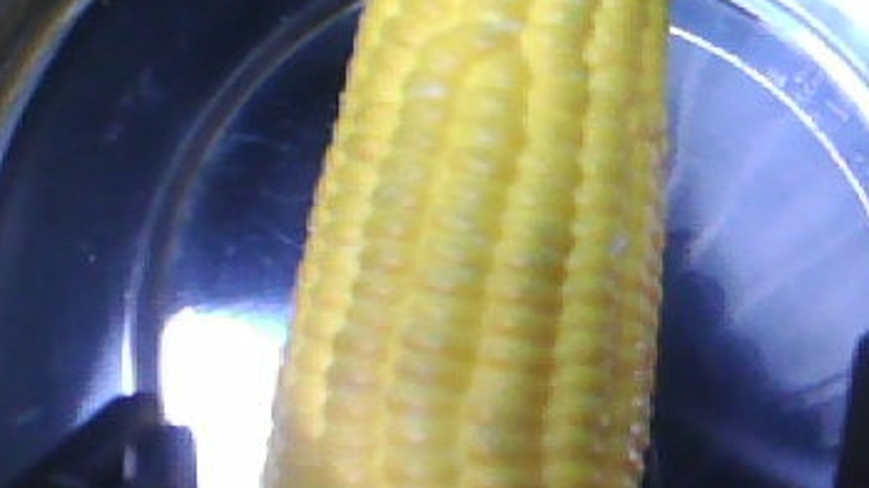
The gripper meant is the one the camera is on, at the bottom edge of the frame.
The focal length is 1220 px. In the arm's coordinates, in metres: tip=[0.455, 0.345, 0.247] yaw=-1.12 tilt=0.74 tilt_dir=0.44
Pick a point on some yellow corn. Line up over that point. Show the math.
Yellow corn: at (496, 245)
Spot straight below the gripper: (518, 479)
Gap right in the image ≈ -0.001 m
Gap up in the image ≈ 0.023 m
Image right, in the arm's axes = (cos(yaw), sin(yaw)) = (cos(-1.12), sin(-1.12)) = (0.436, -0.900)
Image up, in the arm's axes = (-sin(yaw), cos(yaw)) = (0.900, 0.436)
Move = gap right × image right + gap up × image up = -0.001 × (0.436, -0.900) + 0.023 × (0.900, 0.436) = (0.020, 0.011) m
Goal = tip + move = (0.455, 0.345) + (0.020, 0.011) = (0.475, 0.356) m
Distance to move = √(0.020² + 0.011²) = 0.023 m
Lined up to begin with (within 0.02 m)? 0.023 ≥ 0.02, so no
